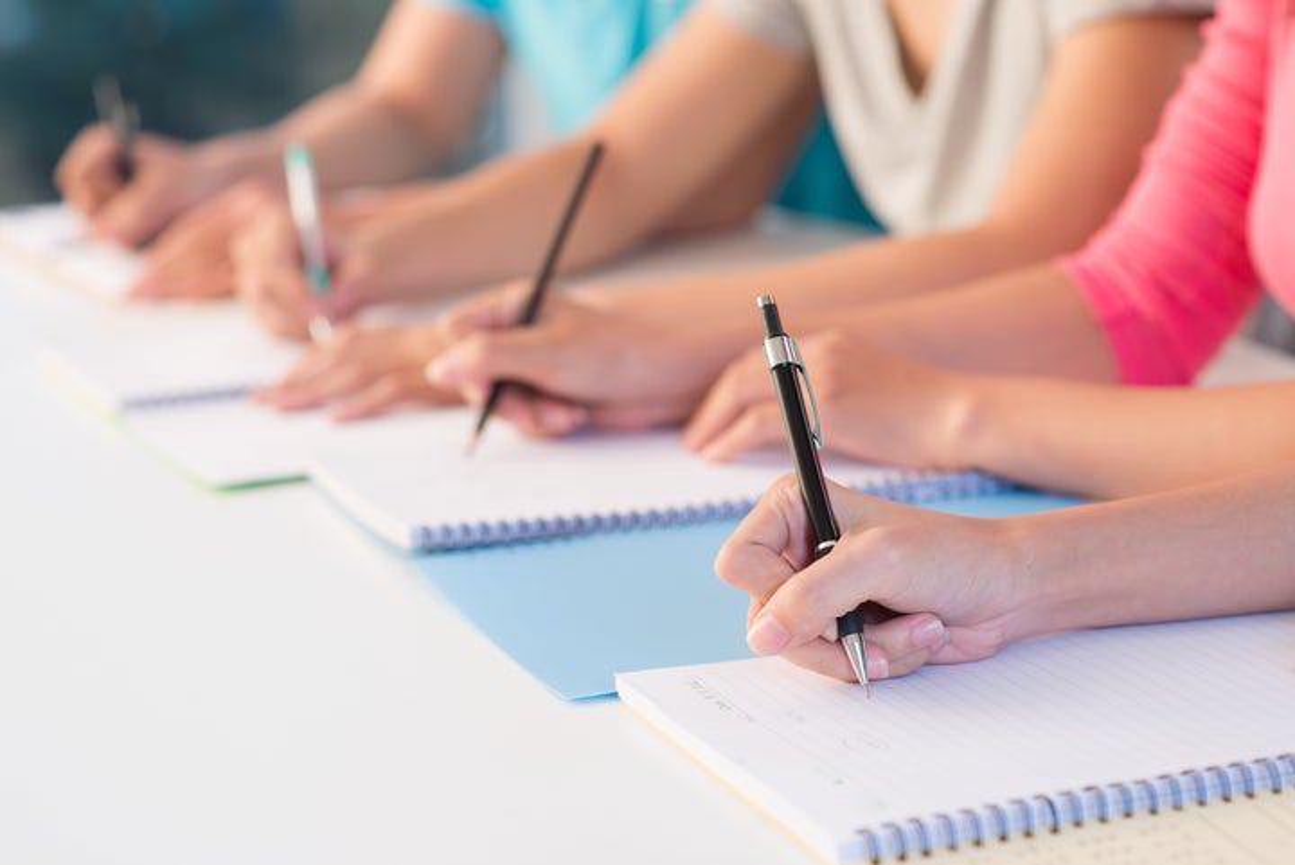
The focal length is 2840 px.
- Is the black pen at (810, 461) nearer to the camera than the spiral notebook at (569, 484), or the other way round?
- The black pen
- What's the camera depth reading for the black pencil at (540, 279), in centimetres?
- 118 cm
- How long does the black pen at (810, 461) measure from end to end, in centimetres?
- 12 cm
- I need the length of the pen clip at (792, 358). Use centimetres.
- 4 cm
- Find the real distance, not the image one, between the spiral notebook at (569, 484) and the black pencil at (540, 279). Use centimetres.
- 14 cm
